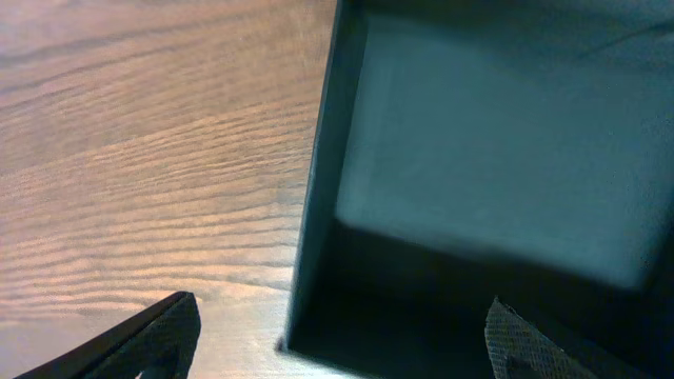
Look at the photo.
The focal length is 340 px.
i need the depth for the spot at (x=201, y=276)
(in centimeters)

The camera is 28 cm from the spot at (x=201, y=276).

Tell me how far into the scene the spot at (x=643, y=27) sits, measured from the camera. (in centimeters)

Maybe 18 cm.

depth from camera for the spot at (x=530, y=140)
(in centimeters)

Roughly 20 cm from the viewpoint.

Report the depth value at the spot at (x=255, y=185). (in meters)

Somewhere near 0.25 m.

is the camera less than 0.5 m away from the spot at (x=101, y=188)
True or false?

true

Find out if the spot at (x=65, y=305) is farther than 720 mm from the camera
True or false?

false

